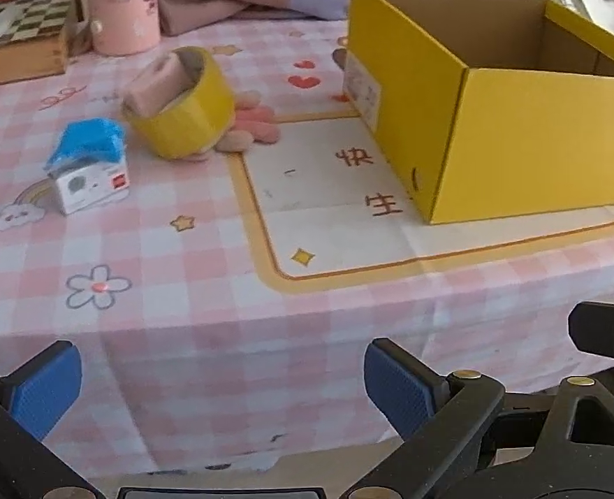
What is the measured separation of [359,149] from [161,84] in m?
0.170

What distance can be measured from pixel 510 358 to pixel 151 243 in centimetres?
28.1

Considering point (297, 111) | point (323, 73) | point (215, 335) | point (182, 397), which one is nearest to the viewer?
point (215, 335)

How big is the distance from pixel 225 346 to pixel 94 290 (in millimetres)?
85

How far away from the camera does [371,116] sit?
44.2cm

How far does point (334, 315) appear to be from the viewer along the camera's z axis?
30.0cm

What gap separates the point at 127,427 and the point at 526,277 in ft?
0.953

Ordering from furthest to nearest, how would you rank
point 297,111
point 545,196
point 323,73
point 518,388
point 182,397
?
point 323,73 > point 297,111 > point 518,388 > point 545,196 > point 182,397

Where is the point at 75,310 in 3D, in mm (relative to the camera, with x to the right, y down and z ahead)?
(-132, 37, 278)

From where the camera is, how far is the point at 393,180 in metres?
0.398

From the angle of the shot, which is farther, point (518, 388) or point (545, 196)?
point (518, 388)

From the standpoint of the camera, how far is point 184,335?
0.931ft

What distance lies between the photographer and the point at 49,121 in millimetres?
439

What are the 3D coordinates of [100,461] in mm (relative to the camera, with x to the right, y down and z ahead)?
(-157, 171, 366)

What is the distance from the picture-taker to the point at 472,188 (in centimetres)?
34.5

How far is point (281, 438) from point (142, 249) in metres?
0.182

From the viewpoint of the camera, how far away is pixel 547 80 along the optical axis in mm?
297

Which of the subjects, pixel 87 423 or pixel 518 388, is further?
pixel 518 388

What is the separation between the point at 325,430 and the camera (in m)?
0.391

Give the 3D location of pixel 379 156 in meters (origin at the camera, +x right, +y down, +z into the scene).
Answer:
(0.061, -0.075, 0.423)

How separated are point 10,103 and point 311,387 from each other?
0.414 metres

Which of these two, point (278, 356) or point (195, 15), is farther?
point (195, 15)

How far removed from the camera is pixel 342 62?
572 millimetres
